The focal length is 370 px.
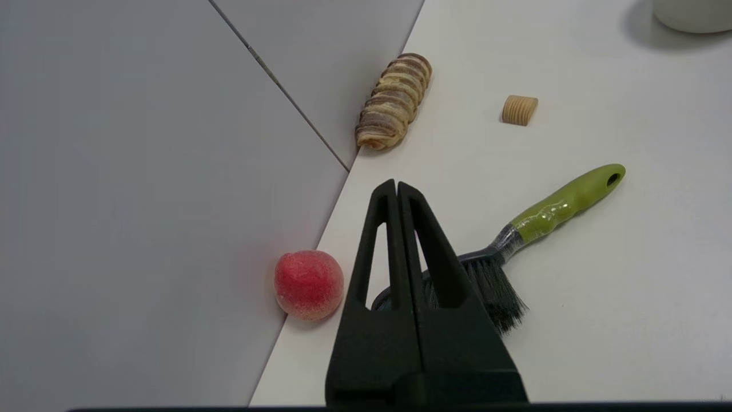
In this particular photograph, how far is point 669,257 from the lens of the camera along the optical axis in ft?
1.005

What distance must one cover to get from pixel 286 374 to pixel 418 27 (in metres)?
0.541

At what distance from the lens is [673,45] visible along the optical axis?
39.6 centimetres

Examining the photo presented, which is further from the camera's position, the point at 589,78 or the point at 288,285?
the point at 589,78

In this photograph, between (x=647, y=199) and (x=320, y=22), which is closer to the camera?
(x=647, y=199)

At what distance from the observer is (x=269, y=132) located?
0.373 m

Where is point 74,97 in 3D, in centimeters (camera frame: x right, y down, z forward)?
(-19.1, -7.3, 23.5)

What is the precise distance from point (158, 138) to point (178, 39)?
3.10 inches

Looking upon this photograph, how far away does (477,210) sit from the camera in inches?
15.87

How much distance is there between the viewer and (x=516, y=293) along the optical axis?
1.081ft

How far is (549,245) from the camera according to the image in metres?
0.354

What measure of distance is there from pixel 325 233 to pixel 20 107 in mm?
307

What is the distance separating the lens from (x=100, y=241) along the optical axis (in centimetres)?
25.6

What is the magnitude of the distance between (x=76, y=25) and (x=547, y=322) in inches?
16.32

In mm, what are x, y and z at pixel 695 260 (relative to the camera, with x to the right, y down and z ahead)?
(264, 40, 298)

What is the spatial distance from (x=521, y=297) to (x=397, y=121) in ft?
0.825

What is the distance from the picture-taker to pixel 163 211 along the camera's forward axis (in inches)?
11.47

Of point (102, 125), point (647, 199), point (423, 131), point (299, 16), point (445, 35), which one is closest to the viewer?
point (102, 125)

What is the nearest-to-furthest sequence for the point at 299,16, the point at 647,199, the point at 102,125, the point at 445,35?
the point at 102,125
the point at 647,199
the point at 299,16
the point at 445,35

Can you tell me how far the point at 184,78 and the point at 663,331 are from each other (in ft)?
1.400

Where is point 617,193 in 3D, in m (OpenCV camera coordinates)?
(0.234, -0.017, 0.349)

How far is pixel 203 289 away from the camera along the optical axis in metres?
0.330
